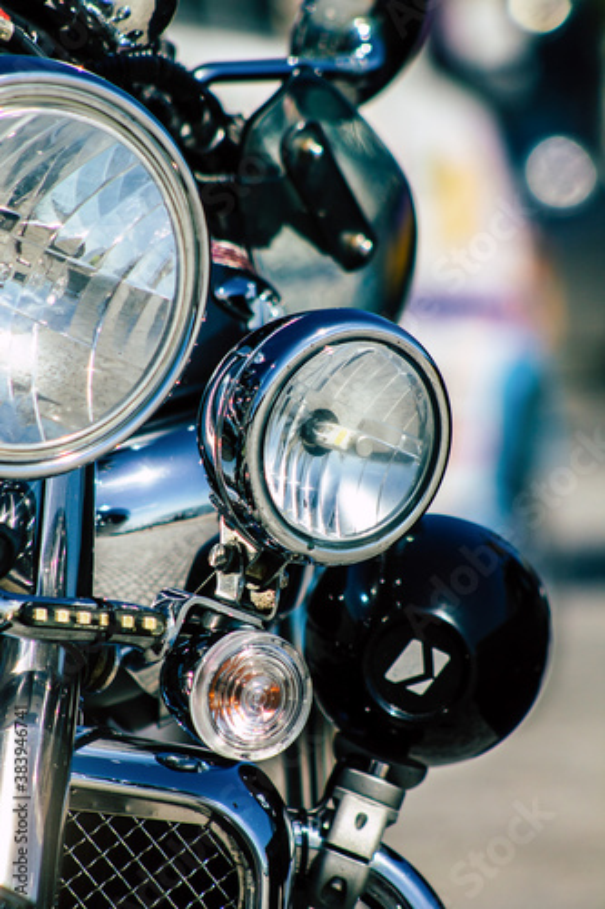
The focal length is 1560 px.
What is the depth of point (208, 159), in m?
1.01
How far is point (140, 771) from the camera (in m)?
0.81
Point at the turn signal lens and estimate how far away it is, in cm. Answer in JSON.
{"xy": [249, 695], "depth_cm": 77.2}
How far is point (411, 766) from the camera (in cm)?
88.4
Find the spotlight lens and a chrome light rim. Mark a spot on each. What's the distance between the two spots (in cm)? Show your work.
Spotlight lens: pixel (349, 442), depth ≈ 74.5 cm
Chrome light rim: pixel (257, 411), depth ≈ 71.9 cm
Gap in the image plane ≈ 4.6 cm
Depth gap = 74.5 − 71.9 = 2.6 cm
Distance = √(gap in the image plane² + depth gap²) = √(4.6² + 2.6²) = 5.3 cm
